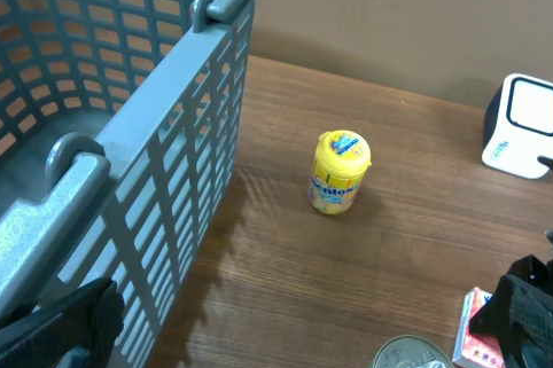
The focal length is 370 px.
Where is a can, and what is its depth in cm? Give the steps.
Pixel: (342, 163)
Endpoints: (313, 167), (363, 177)
Size in the image = sqrt((363 - 313)^2 + (177 - 167)^2) = 51 px
Physical size ≈ 5.2 cm
Distance = focal length * physical size / size in the image = 370 * 5.2 / 51 = 37.7 cm
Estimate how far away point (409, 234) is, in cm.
43.5
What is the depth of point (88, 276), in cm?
14.3
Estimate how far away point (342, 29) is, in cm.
57.6
